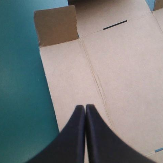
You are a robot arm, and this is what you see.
The distance separating the box at (x=129, y=78) from the fingertips is 0.252m.
